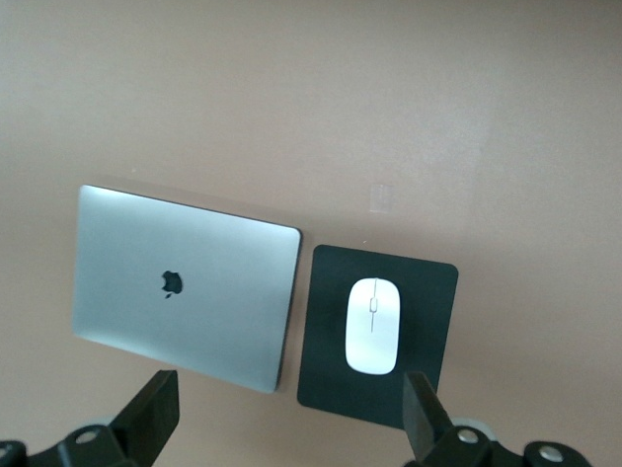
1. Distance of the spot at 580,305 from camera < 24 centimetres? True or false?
False.
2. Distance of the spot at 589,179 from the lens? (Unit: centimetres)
Depth: 37.2 centimetres.
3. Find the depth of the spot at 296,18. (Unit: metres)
The depth is 0.418 metres.
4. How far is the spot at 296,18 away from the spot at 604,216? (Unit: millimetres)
Approximately 380 millimetres.
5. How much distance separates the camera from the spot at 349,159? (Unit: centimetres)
About 42.4 centimetres.
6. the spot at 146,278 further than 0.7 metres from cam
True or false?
False.
